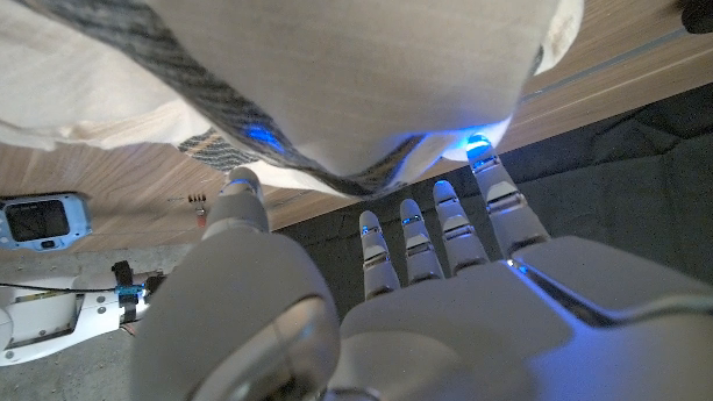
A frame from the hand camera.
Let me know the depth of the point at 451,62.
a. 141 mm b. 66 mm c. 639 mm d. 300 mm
b
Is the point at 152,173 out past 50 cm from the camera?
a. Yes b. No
b
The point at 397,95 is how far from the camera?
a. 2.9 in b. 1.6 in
a
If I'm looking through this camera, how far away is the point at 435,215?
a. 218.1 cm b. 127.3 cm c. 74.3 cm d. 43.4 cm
c
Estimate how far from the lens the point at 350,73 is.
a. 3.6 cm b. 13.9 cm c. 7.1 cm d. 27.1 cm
c
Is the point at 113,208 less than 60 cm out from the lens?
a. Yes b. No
a
